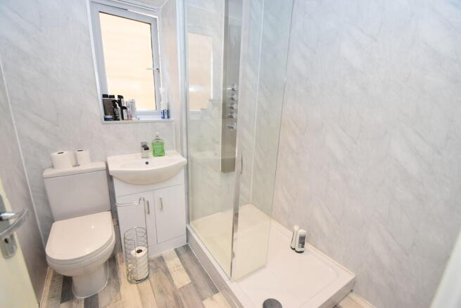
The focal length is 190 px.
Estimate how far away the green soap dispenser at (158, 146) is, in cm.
177.8
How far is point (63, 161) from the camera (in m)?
1.420
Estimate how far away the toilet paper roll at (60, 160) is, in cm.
147.2
